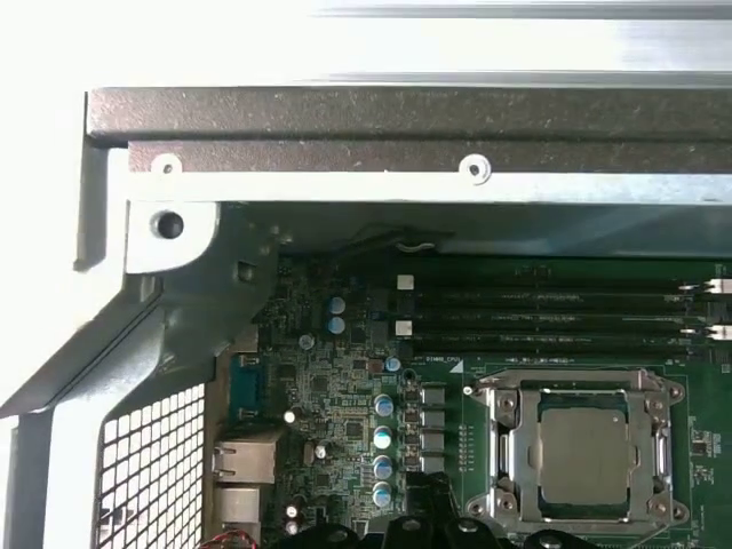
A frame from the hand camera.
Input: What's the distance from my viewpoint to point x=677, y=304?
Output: 219 millimeters
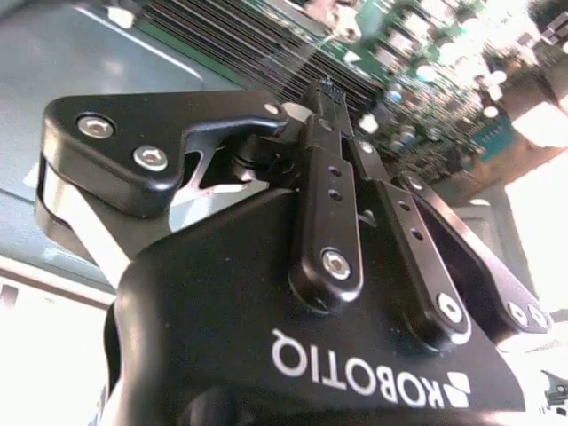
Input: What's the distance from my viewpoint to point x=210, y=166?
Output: 128 millimeters
